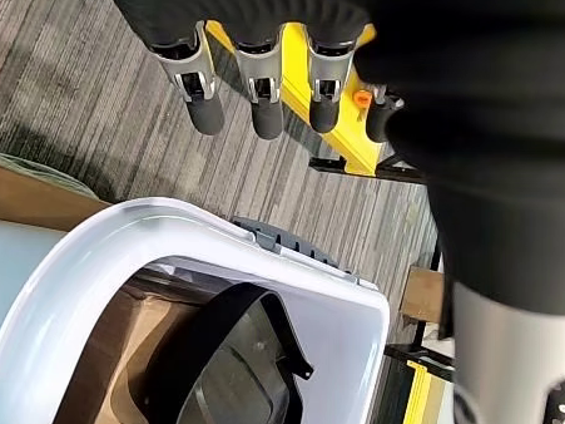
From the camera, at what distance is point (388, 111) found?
143 mm

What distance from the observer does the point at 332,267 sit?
0.321 m

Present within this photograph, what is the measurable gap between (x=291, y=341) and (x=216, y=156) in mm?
463

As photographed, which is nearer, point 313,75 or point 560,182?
point 560,182

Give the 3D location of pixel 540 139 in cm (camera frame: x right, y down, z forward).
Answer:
(3.2, -0.9, 4.8)

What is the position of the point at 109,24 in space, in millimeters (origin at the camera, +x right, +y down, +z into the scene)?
(-230, -250, 530)

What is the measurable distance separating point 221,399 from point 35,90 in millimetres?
420

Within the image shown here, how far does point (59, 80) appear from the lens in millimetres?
493

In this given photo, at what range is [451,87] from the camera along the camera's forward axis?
0.052 meters

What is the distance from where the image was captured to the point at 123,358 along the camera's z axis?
0.742 ft

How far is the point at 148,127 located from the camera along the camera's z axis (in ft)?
1.953

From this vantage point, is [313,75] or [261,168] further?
[261,168]

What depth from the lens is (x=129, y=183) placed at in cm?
58.2

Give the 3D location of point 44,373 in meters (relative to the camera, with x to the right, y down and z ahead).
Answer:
(-0.080, 0.054, 0.134)

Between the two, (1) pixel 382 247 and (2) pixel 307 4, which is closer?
(2) pixel 307 4

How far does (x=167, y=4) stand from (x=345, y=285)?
0.268 metres

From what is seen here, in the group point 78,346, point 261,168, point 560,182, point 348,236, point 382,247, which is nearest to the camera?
point 560,182

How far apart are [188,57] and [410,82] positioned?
94 mm

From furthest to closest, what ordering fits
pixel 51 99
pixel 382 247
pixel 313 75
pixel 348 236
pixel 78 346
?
pixel 382 247
pixel 348 236
pixel 51 99
pixel 313 75
pixel 78 346

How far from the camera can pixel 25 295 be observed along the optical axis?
0.135 meters

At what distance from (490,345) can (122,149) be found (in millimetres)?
578

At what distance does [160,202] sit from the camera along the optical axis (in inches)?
6.91

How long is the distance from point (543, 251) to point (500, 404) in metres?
0.033
